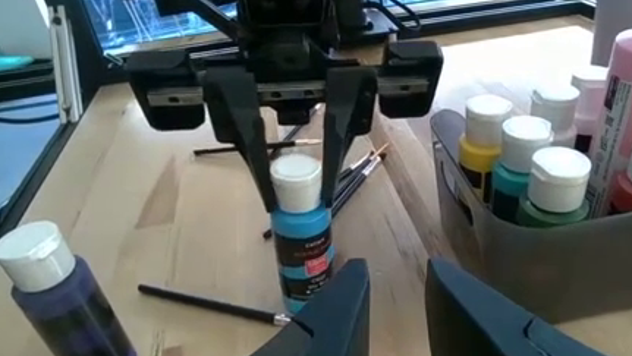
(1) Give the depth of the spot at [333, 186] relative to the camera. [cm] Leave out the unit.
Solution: 26.3
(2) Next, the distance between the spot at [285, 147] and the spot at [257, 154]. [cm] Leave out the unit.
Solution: 20.6
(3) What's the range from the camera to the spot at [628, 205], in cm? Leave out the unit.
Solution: 24.0
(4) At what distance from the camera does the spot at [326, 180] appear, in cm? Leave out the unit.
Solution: 26.2
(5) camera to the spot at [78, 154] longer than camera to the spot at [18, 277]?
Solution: yep
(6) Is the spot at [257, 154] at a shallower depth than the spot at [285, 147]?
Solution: yep
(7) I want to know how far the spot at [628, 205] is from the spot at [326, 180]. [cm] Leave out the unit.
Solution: 16.4
